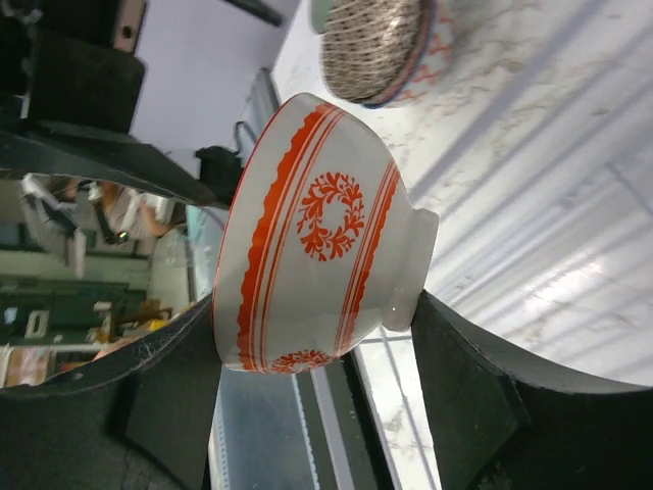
**Question:** Does the gap between the lens and pixel (x=412, y=56) exceed 20in?
(1) No
(2) Yes
**Answer:** (1)

**Question:** Please tell me whether pixel (x=63, y=237) or pixel (x=142, y=173) is farther from the camera.
(1) pixel (x=63, y=237)
(2) pixel (x=142, y=173)
**Answer:** (1)

**Question:** Camera-to-pixel (x=443, y=309) range?
(1) 5in
(2) 1in
(3) 3in
**Answer:** (1)

